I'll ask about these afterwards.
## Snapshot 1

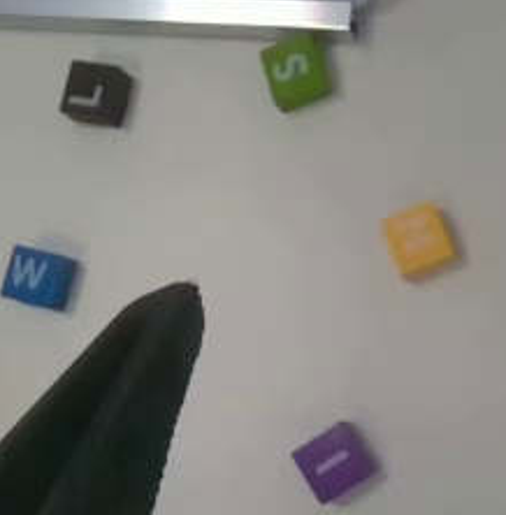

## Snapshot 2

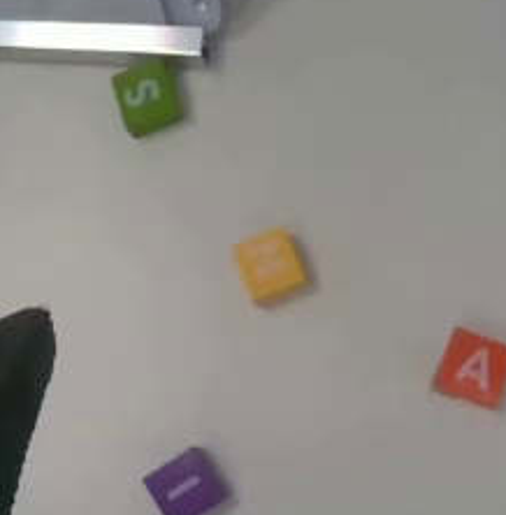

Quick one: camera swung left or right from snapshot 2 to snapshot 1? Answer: left
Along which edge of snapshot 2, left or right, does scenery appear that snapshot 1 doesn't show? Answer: right
